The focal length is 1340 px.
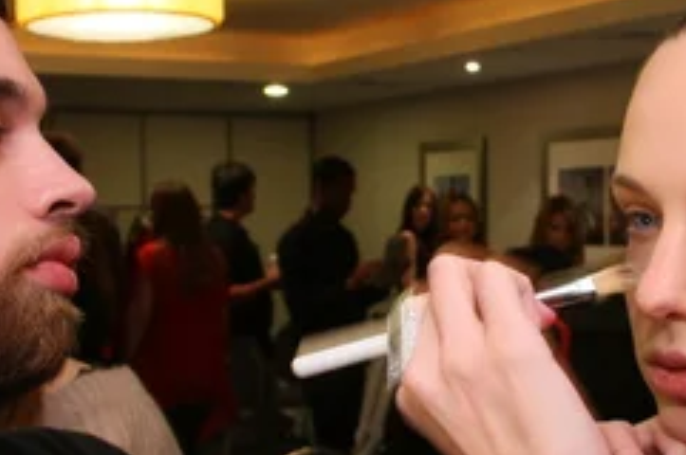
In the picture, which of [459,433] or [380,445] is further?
[380,445]

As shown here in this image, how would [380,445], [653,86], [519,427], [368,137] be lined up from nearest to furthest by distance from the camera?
[519,427] → [653,86] → [380,445] → [368,137]

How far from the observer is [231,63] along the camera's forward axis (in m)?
8.01

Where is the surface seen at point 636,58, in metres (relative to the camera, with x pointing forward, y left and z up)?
(6.63, -1.47, 0.85)

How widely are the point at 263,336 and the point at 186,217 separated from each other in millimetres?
2124

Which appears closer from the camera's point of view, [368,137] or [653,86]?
[653,86]

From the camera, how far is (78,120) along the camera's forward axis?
31.2 ft

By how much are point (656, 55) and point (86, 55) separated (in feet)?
23.0

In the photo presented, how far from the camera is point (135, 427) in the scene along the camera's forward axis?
7.05 feet

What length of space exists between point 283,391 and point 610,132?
215 cm

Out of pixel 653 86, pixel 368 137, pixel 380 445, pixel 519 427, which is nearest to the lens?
pixel 519 427

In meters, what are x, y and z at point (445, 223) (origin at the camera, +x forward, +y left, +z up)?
(5.95, -0.46, 0.02)

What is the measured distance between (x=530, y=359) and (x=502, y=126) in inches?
286

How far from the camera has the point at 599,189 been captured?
6.97m

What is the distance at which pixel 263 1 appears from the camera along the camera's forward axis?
692 cm

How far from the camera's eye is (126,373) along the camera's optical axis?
2.22m

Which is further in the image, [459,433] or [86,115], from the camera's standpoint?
[86,115]

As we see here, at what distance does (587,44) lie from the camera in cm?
614

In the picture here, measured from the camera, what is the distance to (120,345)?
4.13 metres

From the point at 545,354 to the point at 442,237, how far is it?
5.31m

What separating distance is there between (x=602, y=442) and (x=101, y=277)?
7.20ft

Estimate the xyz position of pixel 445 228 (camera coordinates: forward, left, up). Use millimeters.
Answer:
(5902, -455, -7)

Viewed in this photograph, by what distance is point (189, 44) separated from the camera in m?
8.04
